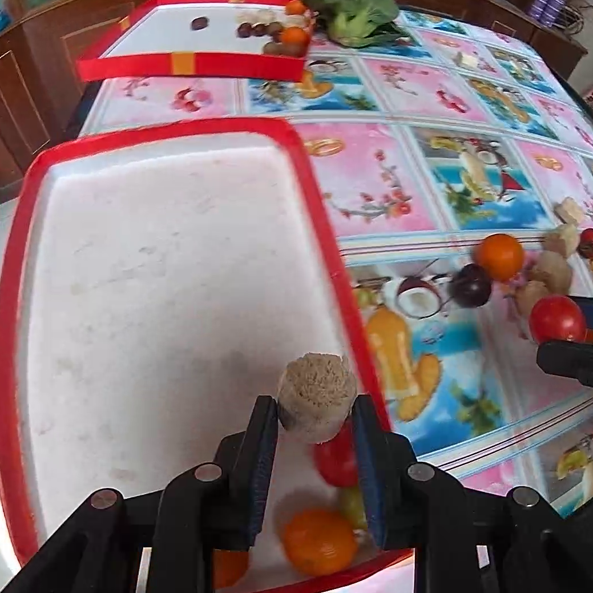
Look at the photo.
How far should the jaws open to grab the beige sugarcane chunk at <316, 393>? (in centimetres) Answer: 2.5 centimetres
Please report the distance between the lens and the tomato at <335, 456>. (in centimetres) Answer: 15.4 centimetres
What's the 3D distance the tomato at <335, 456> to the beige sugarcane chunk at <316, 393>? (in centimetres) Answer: 6.2 centimetres
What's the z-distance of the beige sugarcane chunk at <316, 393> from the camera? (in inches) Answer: 4.3 inches
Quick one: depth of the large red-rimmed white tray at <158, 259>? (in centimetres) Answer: 20.1 centimetres
